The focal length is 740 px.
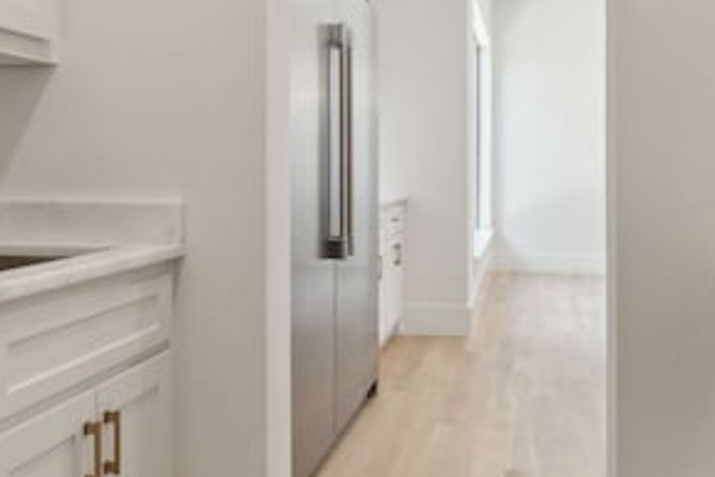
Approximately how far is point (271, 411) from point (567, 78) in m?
6.27

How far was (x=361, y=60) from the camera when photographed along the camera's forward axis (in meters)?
3.01

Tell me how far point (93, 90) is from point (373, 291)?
6.03 ft

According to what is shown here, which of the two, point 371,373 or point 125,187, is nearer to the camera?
point 125,187

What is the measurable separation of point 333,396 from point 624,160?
1.58 metres

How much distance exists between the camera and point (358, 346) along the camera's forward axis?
314 centimetres

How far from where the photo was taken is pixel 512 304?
586 cm

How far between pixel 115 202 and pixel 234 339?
432mm

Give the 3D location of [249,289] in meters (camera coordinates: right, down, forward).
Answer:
(-0.25, 0.11, 1.73)

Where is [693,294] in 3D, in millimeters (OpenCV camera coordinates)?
(705, 111, 1566)

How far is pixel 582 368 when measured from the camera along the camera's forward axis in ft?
13.2

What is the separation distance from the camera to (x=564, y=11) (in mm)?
7247

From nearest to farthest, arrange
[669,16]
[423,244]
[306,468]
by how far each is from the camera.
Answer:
[669,16] → [306,468] → [423,244]

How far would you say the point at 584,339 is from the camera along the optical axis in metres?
4.69

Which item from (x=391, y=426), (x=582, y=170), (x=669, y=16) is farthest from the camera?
(x=582, y=170)

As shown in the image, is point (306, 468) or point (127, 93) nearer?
point (127, 93)

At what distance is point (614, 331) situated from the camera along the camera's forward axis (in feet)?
5.33

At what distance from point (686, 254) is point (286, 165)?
3.09 feet

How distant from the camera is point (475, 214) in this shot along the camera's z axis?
546cm

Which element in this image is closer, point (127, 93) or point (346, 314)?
point (127, 93)

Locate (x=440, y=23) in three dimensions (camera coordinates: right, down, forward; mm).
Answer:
(547, -1418, 4714)

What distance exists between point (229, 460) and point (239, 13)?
1025 millimetres

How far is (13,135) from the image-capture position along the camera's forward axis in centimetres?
183
